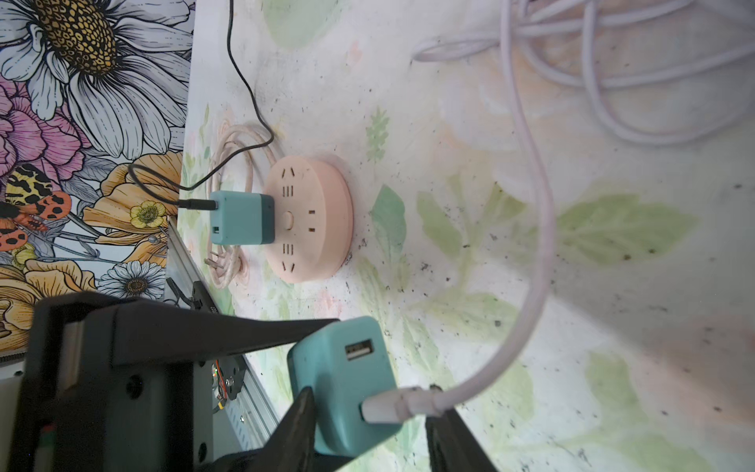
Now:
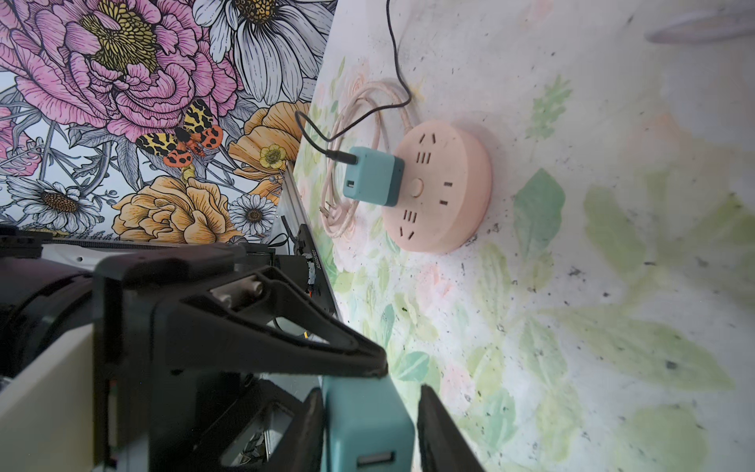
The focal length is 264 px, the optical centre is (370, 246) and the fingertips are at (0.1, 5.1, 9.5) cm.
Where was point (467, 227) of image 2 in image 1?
[340, 248]
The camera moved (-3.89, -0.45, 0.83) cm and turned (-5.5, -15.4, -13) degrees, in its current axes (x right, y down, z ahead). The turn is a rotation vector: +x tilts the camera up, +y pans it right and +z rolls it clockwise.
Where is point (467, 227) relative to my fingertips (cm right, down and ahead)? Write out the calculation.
Same point in image 1: (340, 248)
Lens distortion: small
With the camera's turn undone = (340, 248) rotated by (5.5, 15.4, 13) degrees = (414, 224)
Parallax in x = 414 - 467 = -53 px
Pixels from centre = 414 - 370 = 44 px
Depth = (focal length × move right - pixels from centre × move ahead) / parallax = (264 × (-3.89) - 44 × 0.83) / (-53) = (-1026.96 - 36.52) / (-53) = -1063.48 / (-53) = 20.1 cm
Right of the camera ≈ 7.4 cm
Down from the camera ≈ -1.3 cm
From the fingertips = (right, down, depth) - fingertips = (7.4, -1.3, 20.1) - (0.1, 5.1, 9.5) = (7.3, -6.4, 10.6) cm
Between the fingers? no
